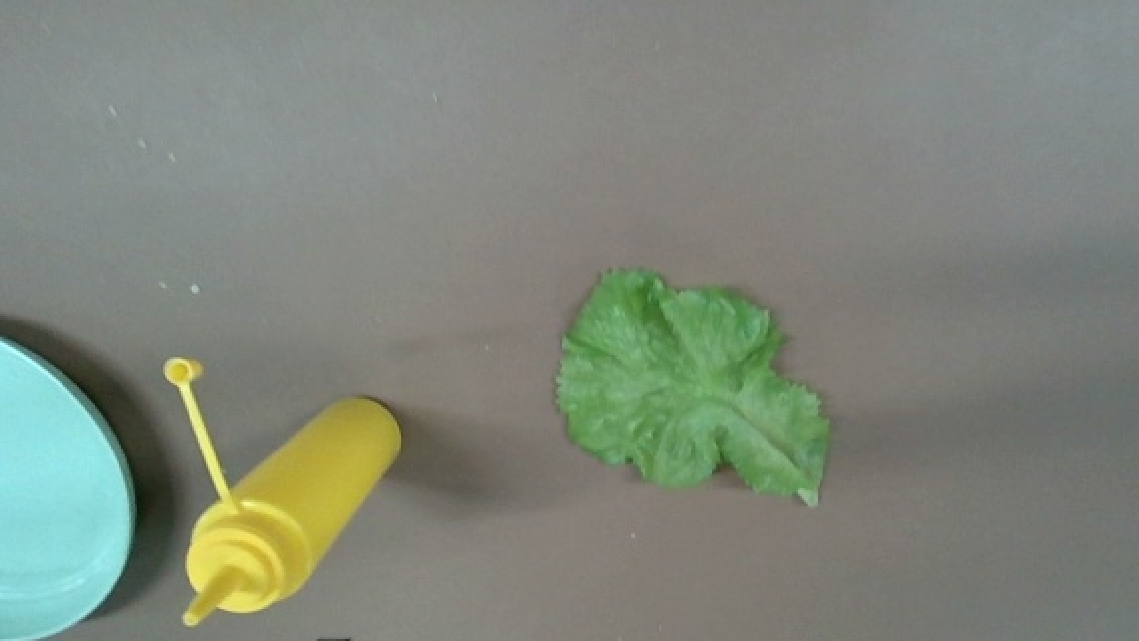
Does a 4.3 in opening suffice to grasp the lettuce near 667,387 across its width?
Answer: no
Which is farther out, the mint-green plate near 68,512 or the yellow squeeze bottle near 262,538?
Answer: the mint-green plate
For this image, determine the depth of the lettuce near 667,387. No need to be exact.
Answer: 41 cm or so.
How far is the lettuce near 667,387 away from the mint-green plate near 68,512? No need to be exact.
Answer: It's about 36 cm.
